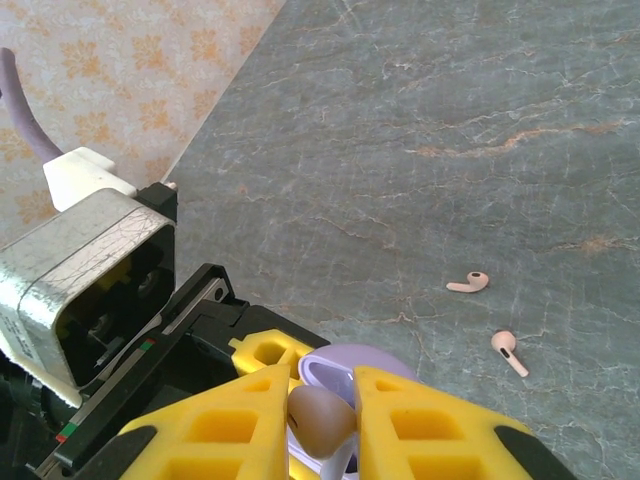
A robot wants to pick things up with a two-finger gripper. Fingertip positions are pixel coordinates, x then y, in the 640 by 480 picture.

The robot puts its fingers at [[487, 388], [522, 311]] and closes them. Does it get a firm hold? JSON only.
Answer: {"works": true}

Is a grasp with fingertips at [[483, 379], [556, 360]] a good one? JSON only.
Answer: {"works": false, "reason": "slips"}

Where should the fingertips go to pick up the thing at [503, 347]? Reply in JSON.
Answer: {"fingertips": [[483, 360], [538, 349]]}

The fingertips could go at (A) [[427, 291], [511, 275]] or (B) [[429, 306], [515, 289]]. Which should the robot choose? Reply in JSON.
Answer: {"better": "A", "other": "slips"}

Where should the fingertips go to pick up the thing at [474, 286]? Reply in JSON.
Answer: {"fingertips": [[431, 308], [508, 261]]}

